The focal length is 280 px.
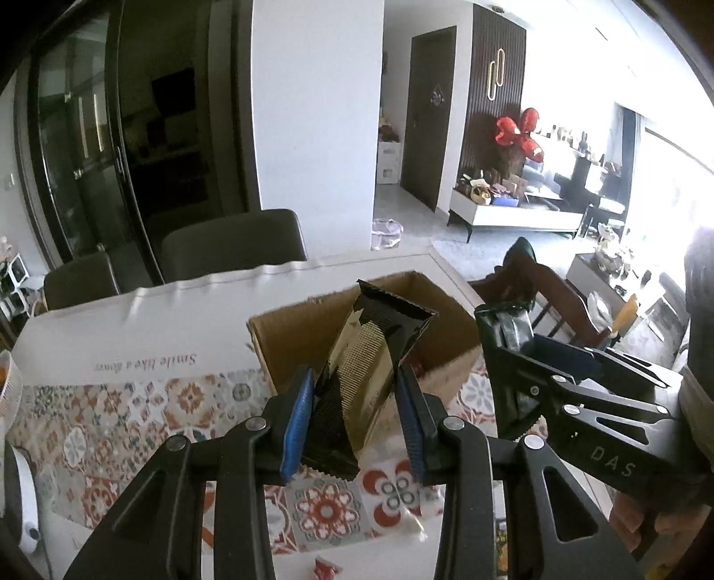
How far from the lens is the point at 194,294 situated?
547 millimetres

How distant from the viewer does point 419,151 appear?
2762mm

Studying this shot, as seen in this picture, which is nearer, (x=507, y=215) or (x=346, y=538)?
(x=346, y=538)

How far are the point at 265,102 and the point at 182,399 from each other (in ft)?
3.843

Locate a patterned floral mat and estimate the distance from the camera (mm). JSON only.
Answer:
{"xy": [147, 415], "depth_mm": 323}

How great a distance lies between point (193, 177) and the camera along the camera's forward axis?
1.444 meters

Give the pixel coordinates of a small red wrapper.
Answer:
[328,569]

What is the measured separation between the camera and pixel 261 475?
0.063 m

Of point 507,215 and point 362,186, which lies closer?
point 362,186

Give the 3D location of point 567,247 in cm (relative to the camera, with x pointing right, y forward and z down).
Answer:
(247.6, 242.4, -65.1)

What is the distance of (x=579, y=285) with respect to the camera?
4.822 feet

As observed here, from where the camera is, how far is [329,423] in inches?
4.24

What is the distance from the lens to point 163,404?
1.126 ft

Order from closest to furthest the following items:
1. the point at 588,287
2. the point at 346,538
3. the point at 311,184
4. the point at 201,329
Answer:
the point at 346,538 → the point at 201,329 → the point at 311,184 → the point at 588,287

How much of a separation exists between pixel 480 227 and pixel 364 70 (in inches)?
66.89

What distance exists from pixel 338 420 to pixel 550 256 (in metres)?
2.923

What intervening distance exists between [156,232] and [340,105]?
4.201 feet

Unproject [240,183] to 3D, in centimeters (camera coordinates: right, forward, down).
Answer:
(-58.8, 124.0, -62.2)

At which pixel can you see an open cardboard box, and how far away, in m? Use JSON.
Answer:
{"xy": [295, 343], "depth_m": 0.338}

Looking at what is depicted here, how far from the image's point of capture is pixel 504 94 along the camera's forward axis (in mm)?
1665
